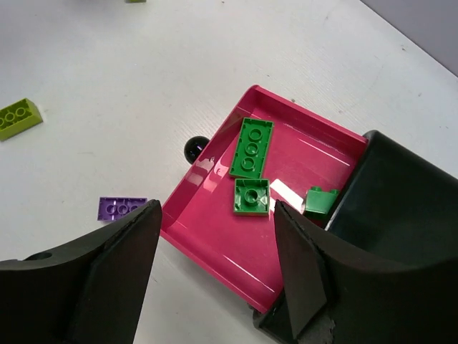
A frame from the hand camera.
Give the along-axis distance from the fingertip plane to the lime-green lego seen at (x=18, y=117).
Roughly 239mm.
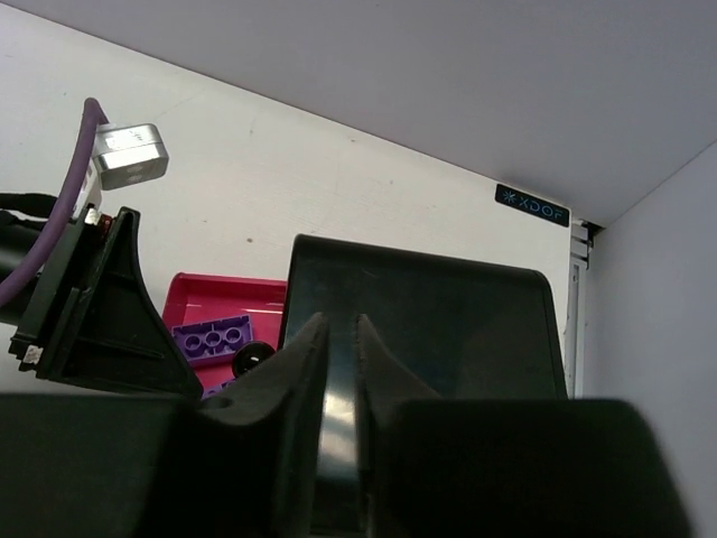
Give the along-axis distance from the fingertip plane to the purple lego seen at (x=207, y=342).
Roughly 100mm.
